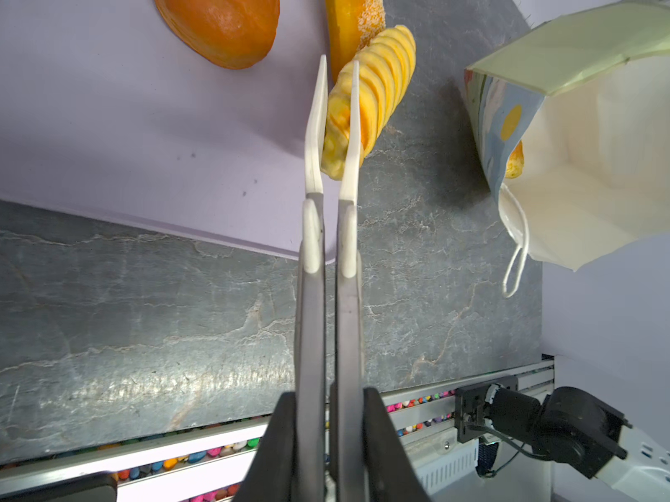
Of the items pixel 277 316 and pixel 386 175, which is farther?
pixel 386 175

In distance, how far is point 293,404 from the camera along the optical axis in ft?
0.28

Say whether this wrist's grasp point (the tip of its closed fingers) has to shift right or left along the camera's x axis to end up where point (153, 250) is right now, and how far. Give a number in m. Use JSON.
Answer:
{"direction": "left", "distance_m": 0.124}

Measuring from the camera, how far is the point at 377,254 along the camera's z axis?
0.33 m

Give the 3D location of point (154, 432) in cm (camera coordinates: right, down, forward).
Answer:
(-12.7, 11.9, 19.4)

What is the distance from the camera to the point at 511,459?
1.669 feet

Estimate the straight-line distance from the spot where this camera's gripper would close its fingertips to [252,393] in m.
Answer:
0.17

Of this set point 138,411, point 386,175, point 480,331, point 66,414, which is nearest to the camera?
point 66,414

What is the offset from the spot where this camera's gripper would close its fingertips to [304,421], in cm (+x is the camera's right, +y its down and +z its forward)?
(-0.4, -0.4, -1.3)

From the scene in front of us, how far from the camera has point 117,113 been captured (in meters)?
0.18

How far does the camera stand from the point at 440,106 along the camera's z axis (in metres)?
0.42

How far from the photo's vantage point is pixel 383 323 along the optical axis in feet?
1.10

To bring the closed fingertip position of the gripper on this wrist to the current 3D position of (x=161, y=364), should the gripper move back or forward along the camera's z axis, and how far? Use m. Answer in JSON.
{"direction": "forward", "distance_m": 0.101}

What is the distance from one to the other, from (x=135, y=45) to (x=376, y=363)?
1.123 ft

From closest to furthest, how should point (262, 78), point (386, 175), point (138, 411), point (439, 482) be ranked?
1. point (138, 411)
2. point (262, 78)
3. point (386, 175)
4. point (439, 482)

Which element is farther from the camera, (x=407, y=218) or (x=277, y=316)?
(x=407, y=218)

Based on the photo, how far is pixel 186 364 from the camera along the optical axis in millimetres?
206

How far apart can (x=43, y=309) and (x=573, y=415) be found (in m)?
0.54

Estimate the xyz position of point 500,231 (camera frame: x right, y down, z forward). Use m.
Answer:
(0.300, -0.034, 0.531)

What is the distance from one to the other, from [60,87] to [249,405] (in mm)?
245

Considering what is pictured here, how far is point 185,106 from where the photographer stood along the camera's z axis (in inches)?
8.12

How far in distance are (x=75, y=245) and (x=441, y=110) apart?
0.45 meters

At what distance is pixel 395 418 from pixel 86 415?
0.30 meters

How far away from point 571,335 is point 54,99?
89.4 cm

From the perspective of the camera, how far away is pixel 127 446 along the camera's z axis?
0.612 feet

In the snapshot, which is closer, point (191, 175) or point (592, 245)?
point (191, 175)

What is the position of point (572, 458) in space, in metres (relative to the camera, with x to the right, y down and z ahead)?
(0.288, 0.236, 0.362)
